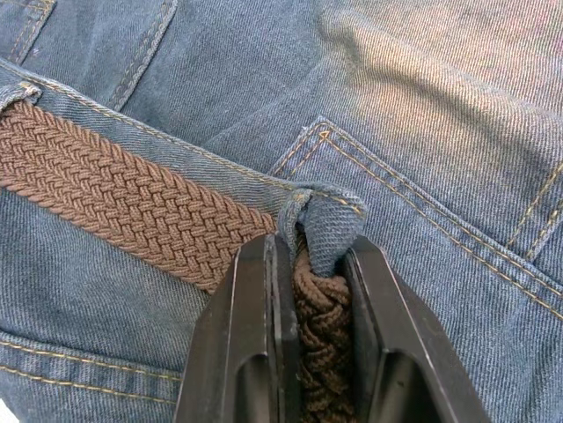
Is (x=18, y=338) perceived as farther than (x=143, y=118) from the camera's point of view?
No

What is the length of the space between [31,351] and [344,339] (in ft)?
0.305

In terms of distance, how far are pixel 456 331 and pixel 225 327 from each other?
0.073 m

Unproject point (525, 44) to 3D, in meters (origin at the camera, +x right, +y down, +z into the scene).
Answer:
(0.094, -0.063, 0.131)

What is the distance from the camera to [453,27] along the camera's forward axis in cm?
13.8

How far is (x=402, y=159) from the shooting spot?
12.1cm

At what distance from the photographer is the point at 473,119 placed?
0.390ft

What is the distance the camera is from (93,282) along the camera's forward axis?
0.343ft

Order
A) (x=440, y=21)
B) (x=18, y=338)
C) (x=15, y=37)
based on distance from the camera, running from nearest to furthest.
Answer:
(x=18, y=338)
(x=440, y=21)
(x=15, y=37)

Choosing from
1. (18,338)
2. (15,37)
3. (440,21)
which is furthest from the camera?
(15,37)

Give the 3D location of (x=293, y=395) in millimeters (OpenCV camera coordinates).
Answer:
(2, 33, 60)

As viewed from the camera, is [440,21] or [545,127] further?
[440,21]

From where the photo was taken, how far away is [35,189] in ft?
0.368

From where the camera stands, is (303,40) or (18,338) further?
(303,40)

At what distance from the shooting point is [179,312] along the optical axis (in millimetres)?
100

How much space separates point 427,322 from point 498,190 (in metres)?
0.071

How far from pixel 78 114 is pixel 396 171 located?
4.68 inches

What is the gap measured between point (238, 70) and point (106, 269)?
0.094m

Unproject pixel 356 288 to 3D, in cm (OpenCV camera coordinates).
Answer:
(1.5, 1.6, 6.8)

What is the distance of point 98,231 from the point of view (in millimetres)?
106

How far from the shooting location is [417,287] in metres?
0.104

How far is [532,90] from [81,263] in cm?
16.5

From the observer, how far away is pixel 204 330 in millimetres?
62
